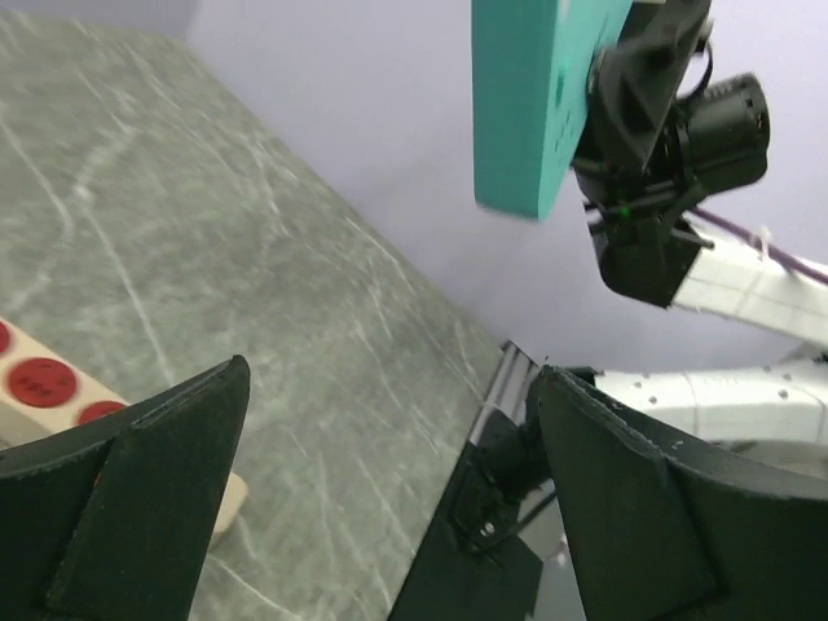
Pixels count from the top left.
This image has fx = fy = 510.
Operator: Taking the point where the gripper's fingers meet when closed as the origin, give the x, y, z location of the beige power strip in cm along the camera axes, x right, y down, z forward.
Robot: (-20.3, 3.1, 13.9)
